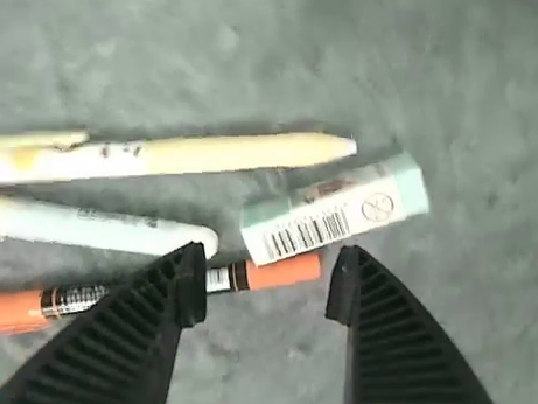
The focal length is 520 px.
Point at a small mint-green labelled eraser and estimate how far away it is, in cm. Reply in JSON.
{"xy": [333, 211], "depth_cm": 17.0}
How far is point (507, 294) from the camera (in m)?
0.195
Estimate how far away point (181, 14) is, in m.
0.168
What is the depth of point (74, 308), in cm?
19.5
